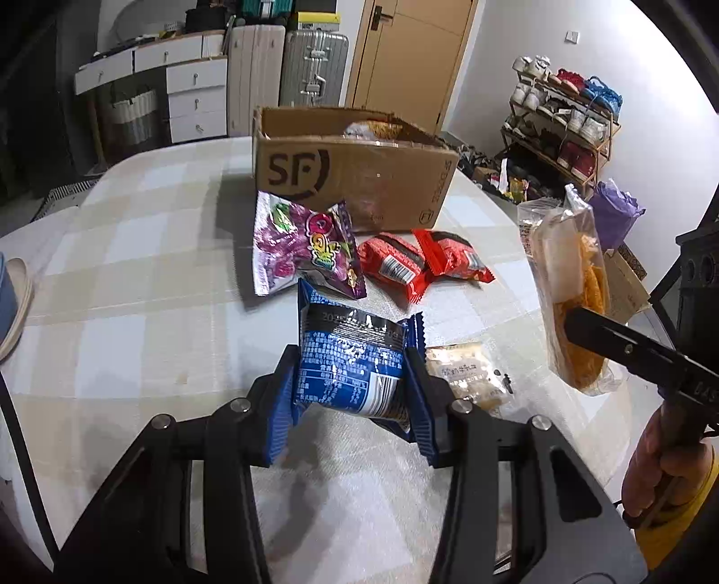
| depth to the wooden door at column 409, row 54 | 1893 mm. |
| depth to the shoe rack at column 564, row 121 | 1244 mm. |
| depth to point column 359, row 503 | 173 mm. |
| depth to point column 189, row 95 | 1131 mm. |
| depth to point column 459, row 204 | 508 mm. |
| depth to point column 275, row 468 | 180 mm. |
